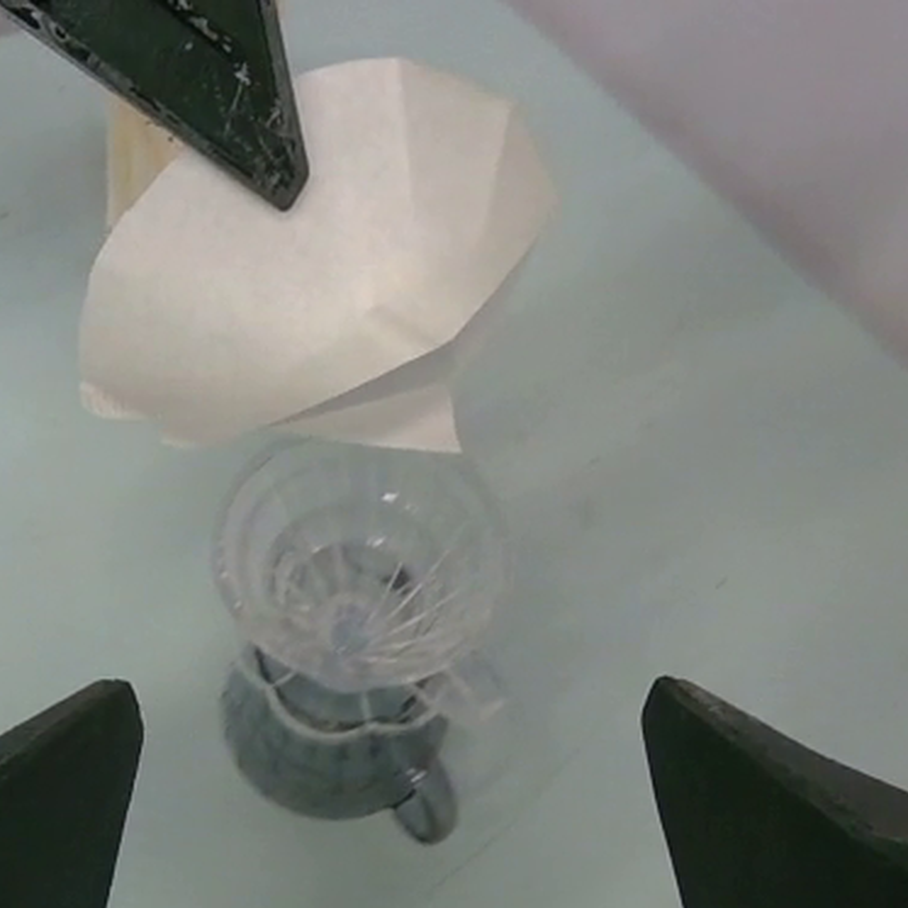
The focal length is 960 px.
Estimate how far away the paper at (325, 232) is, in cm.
23.8
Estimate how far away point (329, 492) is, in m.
0.368
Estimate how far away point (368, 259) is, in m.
0.246
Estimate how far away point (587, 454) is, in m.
0.581
